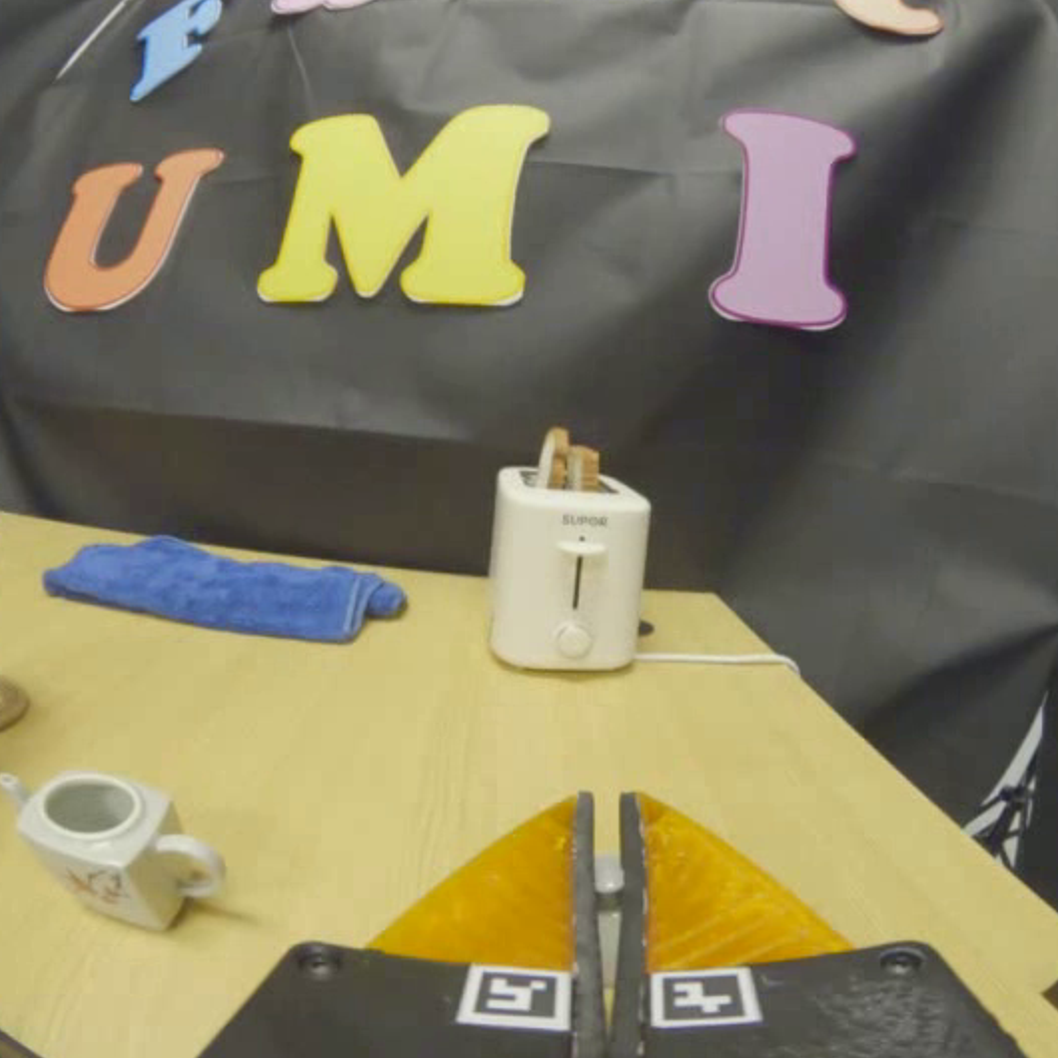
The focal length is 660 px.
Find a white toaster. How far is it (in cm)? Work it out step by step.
Position in the image: (571, 587)
Opposite edges: (489, 564), (642, 577)
Apparent span = √((642 - 489)² + (577 - 564)²) = 154 px
Actual span ≈ 12.5 cm
Depth = focal length × actual span / apparent span = 660 × 12.5 / 154 = 53.6 cm
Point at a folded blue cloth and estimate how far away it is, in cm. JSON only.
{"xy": [220, 587], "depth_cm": 56.4}
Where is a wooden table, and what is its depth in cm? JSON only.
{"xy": [372, 759], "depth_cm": 36.1}
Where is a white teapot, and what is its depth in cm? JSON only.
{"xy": [98, 839], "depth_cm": 15.8}
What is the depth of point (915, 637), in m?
0.716
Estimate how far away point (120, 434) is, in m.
0.689
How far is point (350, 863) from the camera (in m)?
0.260
